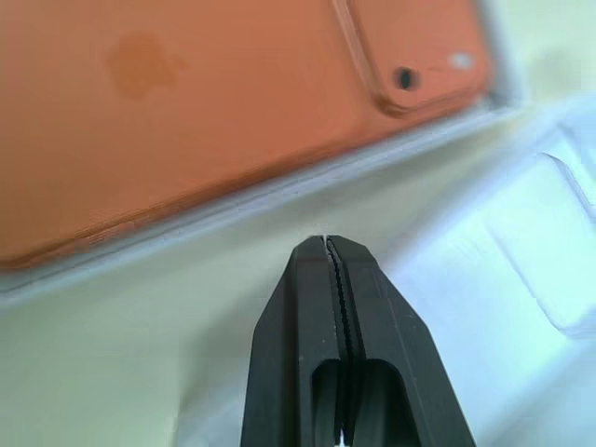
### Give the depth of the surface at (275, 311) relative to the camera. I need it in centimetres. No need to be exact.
7 cm

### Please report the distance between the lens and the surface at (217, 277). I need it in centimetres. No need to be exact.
12 cm

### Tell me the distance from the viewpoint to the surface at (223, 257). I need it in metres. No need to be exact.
0.12 m

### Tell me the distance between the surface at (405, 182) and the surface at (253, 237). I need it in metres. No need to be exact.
0.06 m

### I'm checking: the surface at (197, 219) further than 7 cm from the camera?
yes

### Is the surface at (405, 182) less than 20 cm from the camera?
yes

